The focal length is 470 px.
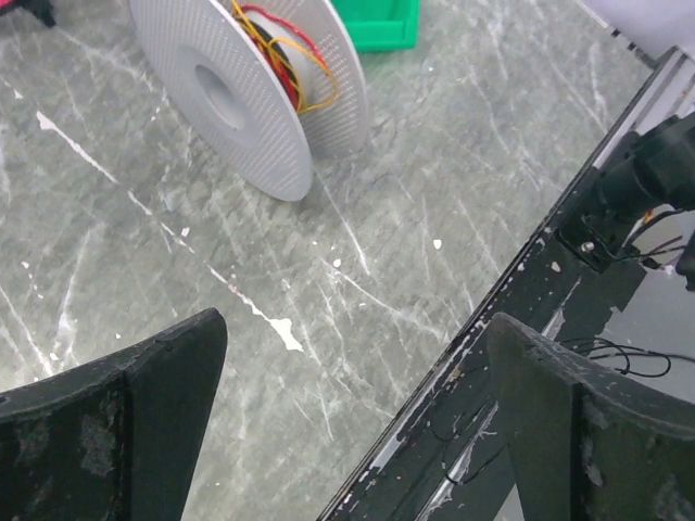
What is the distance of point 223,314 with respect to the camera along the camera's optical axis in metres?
0.42

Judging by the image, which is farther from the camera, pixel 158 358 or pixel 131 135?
pixel 131 135

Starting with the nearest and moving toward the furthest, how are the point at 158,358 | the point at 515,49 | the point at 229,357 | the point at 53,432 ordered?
the point at 53,432 → the point at 158,358 → the point at 229,357 → the point at 515,49

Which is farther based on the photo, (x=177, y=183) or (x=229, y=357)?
(x=177, y=183)

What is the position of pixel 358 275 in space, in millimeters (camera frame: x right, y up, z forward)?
(12, -14, 455)

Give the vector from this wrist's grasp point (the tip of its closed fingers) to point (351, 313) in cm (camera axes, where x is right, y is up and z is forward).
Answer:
(0.2, -3.1, 29.4)

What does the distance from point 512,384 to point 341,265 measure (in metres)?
0.34

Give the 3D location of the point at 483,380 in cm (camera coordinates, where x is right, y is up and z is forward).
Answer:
(13.2, -11.6, 44.5)

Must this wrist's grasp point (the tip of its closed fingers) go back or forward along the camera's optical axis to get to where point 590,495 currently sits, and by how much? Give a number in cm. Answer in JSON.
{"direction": "back", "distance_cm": 7.3}

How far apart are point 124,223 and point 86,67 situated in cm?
16.8

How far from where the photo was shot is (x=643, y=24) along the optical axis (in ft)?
2.12

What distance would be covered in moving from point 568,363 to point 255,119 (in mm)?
301

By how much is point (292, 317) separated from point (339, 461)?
13.2 cm

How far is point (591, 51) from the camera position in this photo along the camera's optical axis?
60.8cm

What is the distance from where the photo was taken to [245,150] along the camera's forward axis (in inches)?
15.84

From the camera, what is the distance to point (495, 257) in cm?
48.8

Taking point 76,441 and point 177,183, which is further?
point 177,183

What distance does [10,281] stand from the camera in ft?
1.31

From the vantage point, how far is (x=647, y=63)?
0.64 meters

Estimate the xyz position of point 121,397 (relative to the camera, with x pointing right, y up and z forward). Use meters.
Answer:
(-0.042, -0.026, 0.090)

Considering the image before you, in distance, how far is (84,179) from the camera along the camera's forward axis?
0.43m

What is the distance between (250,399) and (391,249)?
19.3 centimetres

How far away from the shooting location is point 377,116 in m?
0.51

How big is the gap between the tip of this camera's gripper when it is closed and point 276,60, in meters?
0.26

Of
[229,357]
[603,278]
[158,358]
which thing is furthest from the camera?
[603,278]

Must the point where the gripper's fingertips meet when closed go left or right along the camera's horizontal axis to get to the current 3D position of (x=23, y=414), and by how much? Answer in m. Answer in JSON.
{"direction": "left", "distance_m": 0.050}

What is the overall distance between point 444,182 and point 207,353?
16.20 inches
